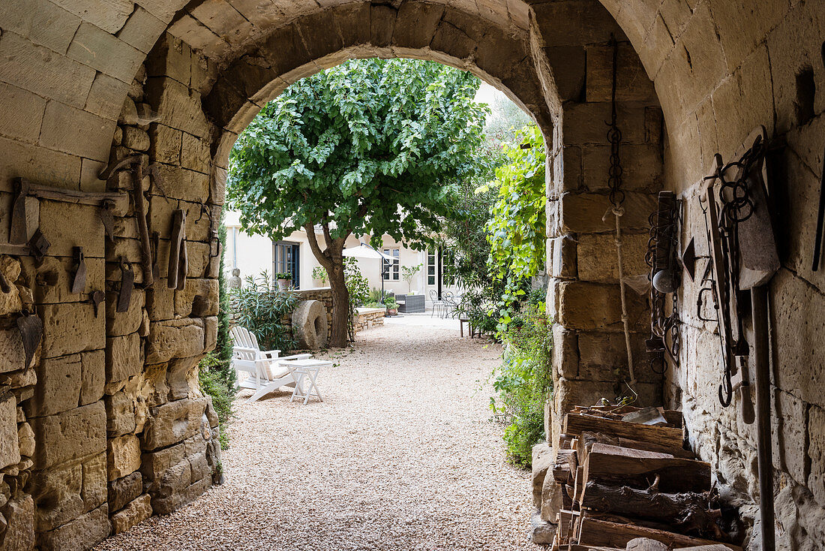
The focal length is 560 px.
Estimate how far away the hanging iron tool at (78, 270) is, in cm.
320.7
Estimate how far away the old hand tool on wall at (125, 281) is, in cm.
351.0
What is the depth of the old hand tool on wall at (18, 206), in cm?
286.5
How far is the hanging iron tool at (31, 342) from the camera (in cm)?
292.4
